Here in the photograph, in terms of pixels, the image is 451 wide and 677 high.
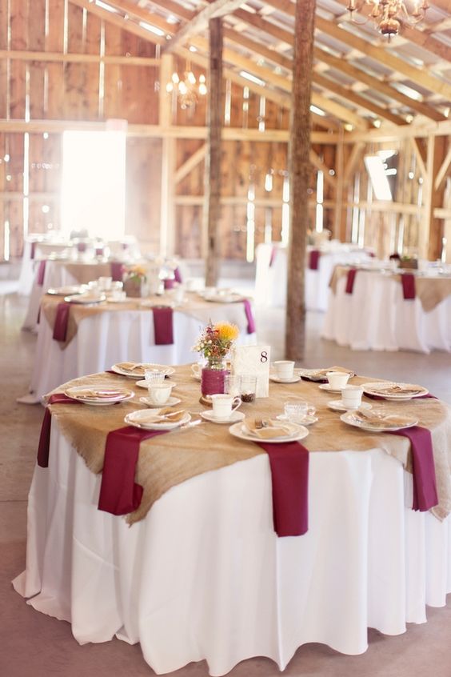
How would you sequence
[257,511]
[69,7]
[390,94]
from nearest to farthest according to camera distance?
1. [257,511]
2. [390,94]
3. [69,7]

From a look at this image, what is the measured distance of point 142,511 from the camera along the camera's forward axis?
2.97m

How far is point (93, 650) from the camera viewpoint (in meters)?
3.09

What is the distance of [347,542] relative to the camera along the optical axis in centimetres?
302

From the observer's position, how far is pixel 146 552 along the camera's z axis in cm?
294

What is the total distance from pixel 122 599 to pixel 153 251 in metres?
11.6

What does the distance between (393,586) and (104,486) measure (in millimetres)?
1026

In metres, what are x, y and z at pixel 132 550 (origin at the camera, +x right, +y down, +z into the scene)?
(-0.30, 0.68, 3.04)

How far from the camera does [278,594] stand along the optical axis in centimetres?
298

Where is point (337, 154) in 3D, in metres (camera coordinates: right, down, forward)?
(1.72, -2.84, 14.56)

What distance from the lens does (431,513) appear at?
3.28m

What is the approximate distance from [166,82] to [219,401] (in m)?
11.3

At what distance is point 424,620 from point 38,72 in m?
12.0

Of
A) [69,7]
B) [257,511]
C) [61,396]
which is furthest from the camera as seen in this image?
[69,7]

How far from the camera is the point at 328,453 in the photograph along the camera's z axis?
2.99 m

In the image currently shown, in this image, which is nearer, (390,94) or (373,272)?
(373,272)

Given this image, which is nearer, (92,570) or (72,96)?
(92,570)

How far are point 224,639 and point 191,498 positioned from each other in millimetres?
463

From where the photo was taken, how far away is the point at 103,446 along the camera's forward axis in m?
3.06

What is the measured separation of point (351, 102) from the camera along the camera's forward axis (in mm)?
12656

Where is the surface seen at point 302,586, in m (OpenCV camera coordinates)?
(0.25, 0.80, 3.03)

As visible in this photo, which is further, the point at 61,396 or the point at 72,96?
the point at 72,96

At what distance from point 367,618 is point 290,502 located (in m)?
0.61
